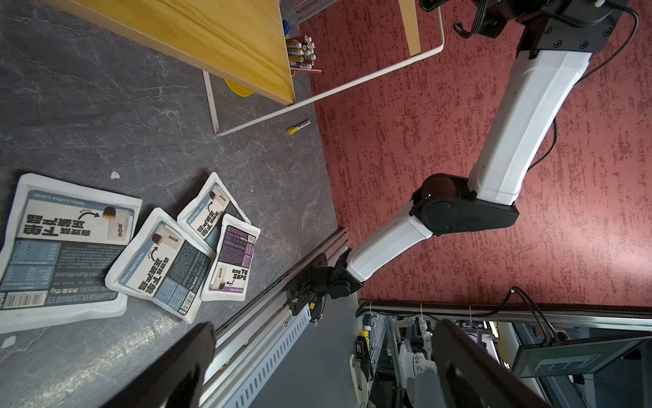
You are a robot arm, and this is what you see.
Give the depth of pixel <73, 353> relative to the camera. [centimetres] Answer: It's 22 centimetres away.
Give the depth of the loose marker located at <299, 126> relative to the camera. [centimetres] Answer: It's 65 centimetres away.
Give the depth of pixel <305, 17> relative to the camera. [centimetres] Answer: It's 79 centimetres away.
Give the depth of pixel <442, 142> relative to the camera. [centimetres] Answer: It's 69 centimetres away.
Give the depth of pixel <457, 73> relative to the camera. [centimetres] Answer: It's 65 centimetres away.
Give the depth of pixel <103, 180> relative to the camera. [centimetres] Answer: It's 26 centimetres away.
